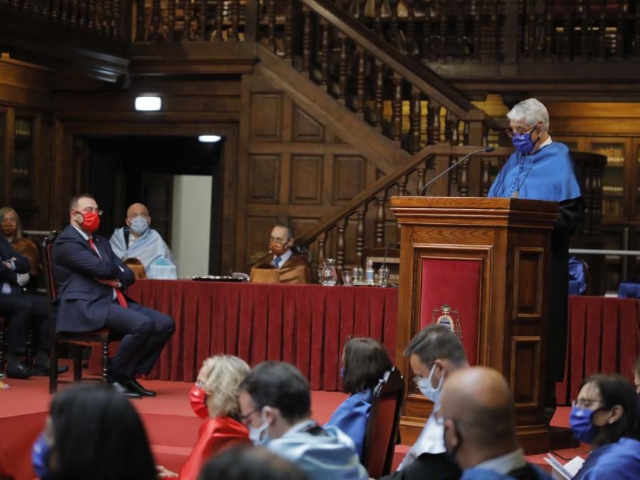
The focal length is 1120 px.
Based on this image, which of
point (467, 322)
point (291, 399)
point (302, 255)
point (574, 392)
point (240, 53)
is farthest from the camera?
point (240, 53)

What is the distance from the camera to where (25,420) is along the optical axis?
6.11 m

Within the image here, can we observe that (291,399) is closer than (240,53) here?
Yes

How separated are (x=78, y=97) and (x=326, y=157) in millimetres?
2769

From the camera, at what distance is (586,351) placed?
7383 millimetres

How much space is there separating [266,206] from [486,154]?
2420 mm

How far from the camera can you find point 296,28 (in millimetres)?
10835

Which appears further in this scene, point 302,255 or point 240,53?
point 240,53

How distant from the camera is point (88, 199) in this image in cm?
724

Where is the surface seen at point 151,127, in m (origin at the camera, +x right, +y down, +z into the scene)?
(-1.69, -1.14, 11.23)

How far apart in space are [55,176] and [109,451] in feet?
32.4

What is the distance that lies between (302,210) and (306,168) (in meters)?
0.41

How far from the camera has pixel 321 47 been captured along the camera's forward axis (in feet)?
36.1

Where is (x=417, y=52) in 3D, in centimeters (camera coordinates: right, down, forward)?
(99, -189, 1134)

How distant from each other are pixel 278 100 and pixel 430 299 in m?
5.88

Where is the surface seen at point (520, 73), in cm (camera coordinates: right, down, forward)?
(198, -164, 1104)

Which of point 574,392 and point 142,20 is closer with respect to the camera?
point 574,392

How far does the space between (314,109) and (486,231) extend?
5754mm

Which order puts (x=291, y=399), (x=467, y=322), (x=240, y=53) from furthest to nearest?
(x=240, y=53), (x=467, y=322), (x=291, y=399)

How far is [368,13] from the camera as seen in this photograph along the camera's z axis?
12.0 m

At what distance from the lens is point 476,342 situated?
499 cm

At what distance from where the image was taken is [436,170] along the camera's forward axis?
947 cm

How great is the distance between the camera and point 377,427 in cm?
400
